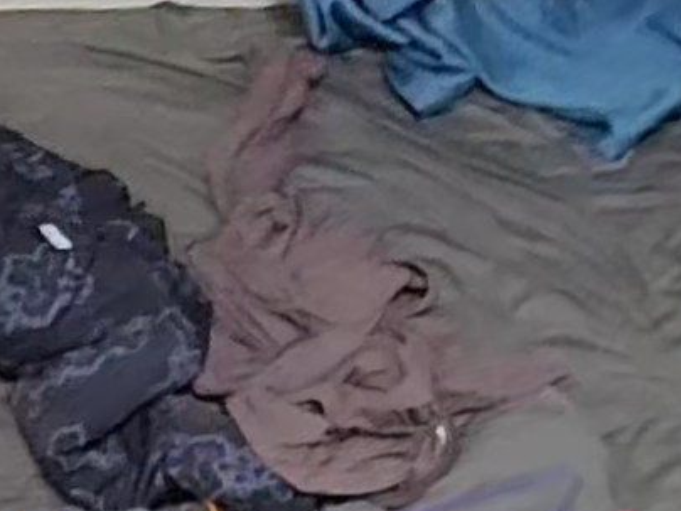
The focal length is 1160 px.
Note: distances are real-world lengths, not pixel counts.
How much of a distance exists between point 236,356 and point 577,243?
55.0cm

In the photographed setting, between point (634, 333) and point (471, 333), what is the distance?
0.685 feet

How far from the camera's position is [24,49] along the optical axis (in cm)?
184.0

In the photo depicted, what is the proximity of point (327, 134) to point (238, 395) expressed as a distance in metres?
0.503

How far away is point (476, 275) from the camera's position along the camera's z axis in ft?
4.746

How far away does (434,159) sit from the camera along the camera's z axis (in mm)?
1700

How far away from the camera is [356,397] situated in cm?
120.2

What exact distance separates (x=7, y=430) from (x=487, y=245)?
660 millimetres

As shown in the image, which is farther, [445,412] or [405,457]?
[445,412]

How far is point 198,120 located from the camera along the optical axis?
164.1cm

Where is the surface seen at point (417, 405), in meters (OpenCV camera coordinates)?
(0.077, 0.153, 1.182)

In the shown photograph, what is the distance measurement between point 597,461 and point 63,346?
59.1 centimetres

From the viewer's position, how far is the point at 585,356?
1355 mm

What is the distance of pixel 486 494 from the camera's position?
119.2cm

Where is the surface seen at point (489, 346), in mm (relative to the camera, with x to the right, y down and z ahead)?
(178, 110, 1403)

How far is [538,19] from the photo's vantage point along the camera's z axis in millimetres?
1767

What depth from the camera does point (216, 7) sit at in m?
1.894

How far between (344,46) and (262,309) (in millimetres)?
579

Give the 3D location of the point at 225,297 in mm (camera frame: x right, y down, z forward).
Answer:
(-137, 50, 1363)
